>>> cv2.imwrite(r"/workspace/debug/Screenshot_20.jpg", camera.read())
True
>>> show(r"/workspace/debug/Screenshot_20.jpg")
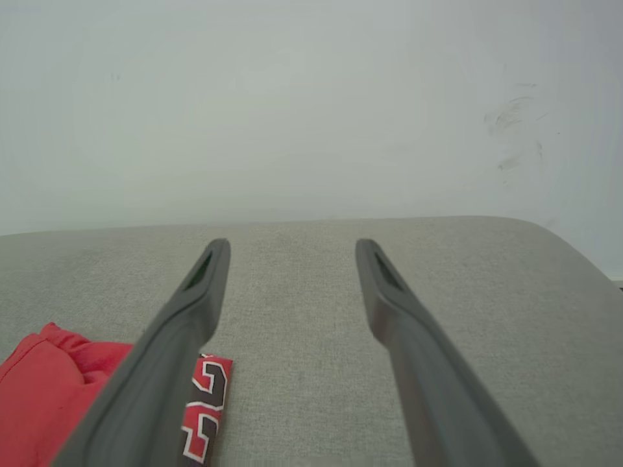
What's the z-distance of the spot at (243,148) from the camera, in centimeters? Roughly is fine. 65
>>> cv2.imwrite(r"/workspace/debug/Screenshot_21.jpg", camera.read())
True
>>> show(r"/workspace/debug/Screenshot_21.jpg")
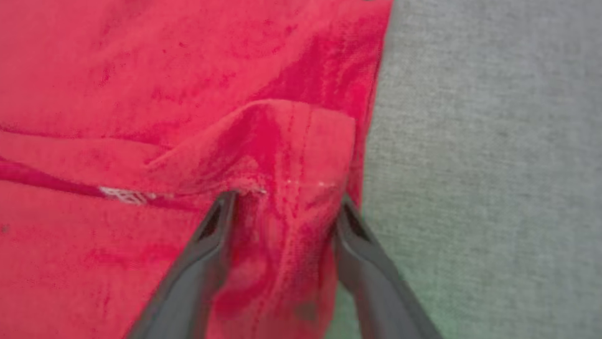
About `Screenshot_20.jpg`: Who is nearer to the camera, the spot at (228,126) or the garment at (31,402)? garment at (31,402)
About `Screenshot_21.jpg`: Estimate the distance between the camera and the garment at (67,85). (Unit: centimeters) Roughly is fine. 11
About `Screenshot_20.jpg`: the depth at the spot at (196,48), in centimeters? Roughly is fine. 56
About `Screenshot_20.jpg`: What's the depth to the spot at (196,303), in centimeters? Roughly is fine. 8
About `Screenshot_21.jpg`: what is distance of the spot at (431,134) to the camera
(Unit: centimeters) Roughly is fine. 11
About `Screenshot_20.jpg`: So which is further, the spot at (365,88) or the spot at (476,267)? spot at (365,88)
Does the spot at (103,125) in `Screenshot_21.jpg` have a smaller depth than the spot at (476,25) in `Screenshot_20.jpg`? yes
